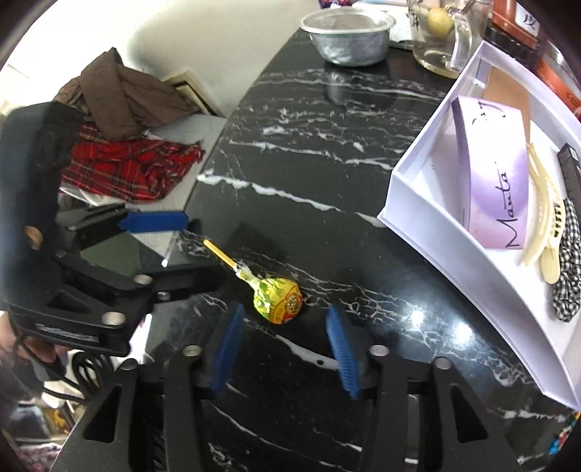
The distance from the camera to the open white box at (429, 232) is 9cm.
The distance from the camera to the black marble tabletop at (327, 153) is 16cm.
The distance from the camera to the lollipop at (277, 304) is 12cm.
